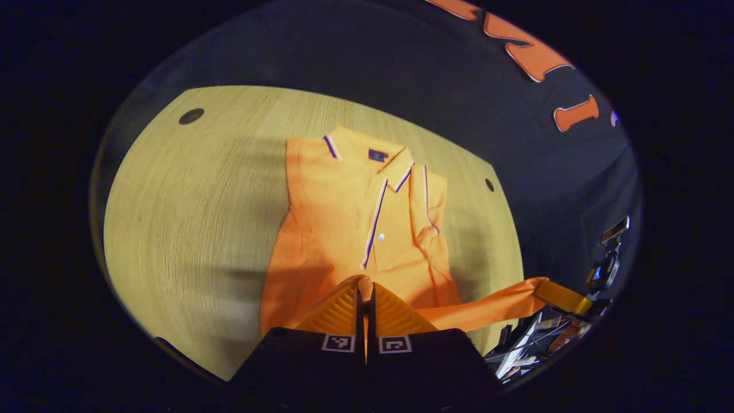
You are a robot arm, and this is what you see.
The surface at (x=428, y=263) is how far from the camera? Measure in mm. Leave out the unit.
262

Checking: how far is the surface at (x=249, y=291) from my camera right now? Measure in mm. Leave out the unit.
150

How far into the scene is the surface at (x=273, y=200), counting from the camera? Measure in mm. Leave out the unit.
207

